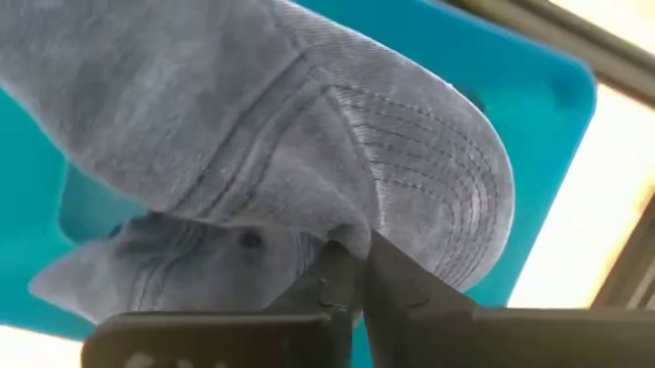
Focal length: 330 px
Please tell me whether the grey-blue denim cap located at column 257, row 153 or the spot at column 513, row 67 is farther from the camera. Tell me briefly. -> I think the spot at column 513, row 67.
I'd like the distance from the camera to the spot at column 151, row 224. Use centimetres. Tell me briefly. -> About 12.5 cm.
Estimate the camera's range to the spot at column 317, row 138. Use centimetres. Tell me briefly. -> It's about 10.6 cm away.
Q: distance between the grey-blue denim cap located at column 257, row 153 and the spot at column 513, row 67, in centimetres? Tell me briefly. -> Estimated: 13.5 cm.
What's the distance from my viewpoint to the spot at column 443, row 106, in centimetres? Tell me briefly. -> Around 11.2 cm.
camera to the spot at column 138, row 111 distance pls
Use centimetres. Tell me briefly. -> 10.7 cm or so.
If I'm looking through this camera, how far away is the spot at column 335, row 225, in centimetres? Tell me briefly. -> I'd say 10.0 cm.
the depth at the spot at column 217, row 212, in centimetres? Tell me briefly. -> I'd estimate 10.9 cm.
